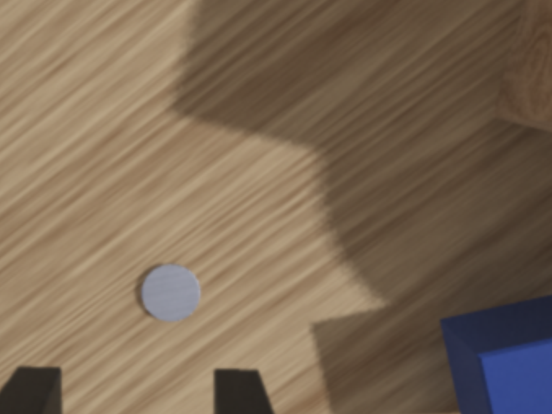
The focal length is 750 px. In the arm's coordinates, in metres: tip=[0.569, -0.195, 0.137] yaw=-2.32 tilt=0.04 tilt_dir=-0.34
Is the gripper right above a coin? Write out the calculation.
Coin: at (170, 292)
Spot straight below the gripper: (165, 276)
Gap right in the image ~ 0.001 m
Gap up in the image ~ -0.006 m
Image right, in the arm's axes = (cos(yaw), sin(yaw)) = (cos(-2.32), sin(-2.32)) = (-0.681, -0.732)
Image up, in the arm's axes = (-sin(yaw), cos(yaw)) = (0.732, -0.681)
Move = gap right * image right + gap up * image up = 0.001 * (-0.681, -0.732) + (-0.006) * (0.732, -0.681) = (-0.005, 0.003) m
Target = tip + move = (0.569, -0.195) + (-0.005, 0.003) = (0.564, -0.192) m
Length of the move = sqrt((-0.005)**2 + 0.003**2) = 0.006 m
Lined up (within 0.02 m)? 0.006 < 0.02, so yes
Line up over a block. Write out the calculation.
Block: at (546, 370)
Spot straight below the gripper: (165, 276)
Gap right in the image ~ 0.103 m
Gap up in the image ~ -0.016 m
Image right, in the arm's axes = (cos(yaw), sin(yaw)) = (cos(-2.32), sin(-2.32)) = (-0.681, -0.732)
Image up, in the arm's axes = (-sin(yaw), cos(yaw)) = (0.732, -0.681)
Move = gap right * image right + gap up * image up = 0.103 * (-0.681, -0.732) + (-0.016) * (0.732, -0.681) = (-0.082, -0.064) m
Target = tip + move = (0.569, -0.195) + (-0.082, -0.064) = (0.487, -0.259) m
Length of the move = sqrt((-0.082)**2 + (-0.064)**2) = 0.104 m
Lined up before moving (within 0.02 m)? 0.104 >= 0.02, so no
